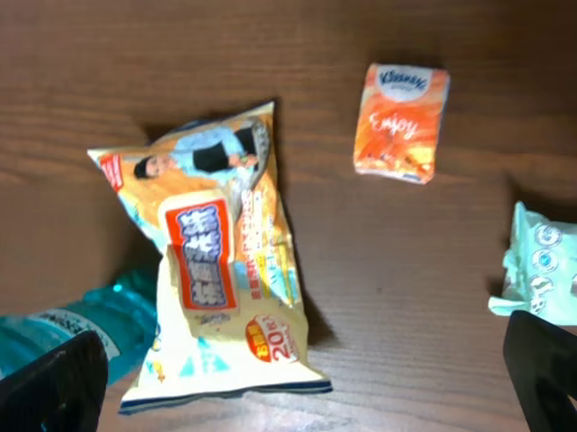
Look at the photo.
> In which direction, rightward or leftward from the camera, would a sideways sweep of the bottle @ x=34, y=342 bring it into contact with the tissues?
rightward
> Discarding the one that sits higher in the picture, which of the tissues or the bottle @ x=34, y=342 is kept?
the bottle
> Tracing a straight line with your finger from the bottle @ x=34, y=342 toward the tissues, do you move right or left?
right
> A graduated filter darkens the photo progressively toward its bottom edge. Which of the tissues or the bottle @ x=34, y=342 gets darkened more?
the bottle
